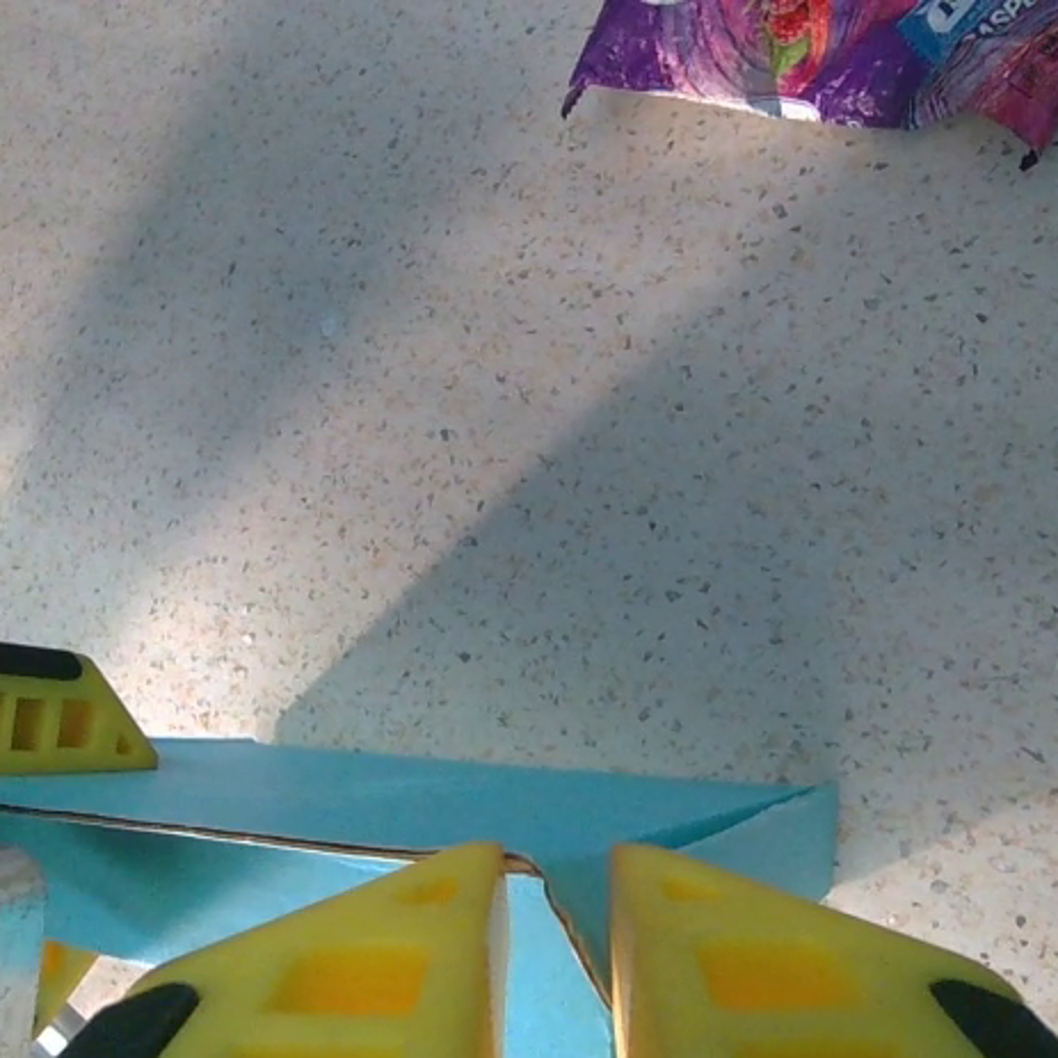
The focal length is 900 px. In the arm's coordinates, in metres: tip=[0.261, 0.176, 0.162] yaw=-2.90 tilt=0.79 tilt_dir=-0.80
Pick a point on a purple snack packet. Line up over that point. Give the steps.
Purple snack packet: pixel (853, 62)
Going straight down, the gripper lands at: (811, 804)
Offset right in the image ≈ 0.023 m
Offset up in the image ≈ 0.186 m
Image right, in the arm's axes = (cos(yaw), sin(yaw)) = (cos(-2.90), sin(-2.90)) = (-0.971, -0.239)
Image up, in the arm's axes = (-sin(yaw), cos(yaw)) = (0.239, -0.971)
Move = offset right × image right + offset up × image up = 0.023 × (-0.971, -0.239) + 0.186 × (0.239, -0.971) = (0.022, -0.186) m
Target = tip + move = (0.261, 0.176) + (0.022, -0.186) = (0.283, -0.010) m
Length of the move = √(0.022² + (-0.186)²) = 0.187 m
Lined up before the move (within 0.02 m)? 0.187 ≥ 0.02, so no
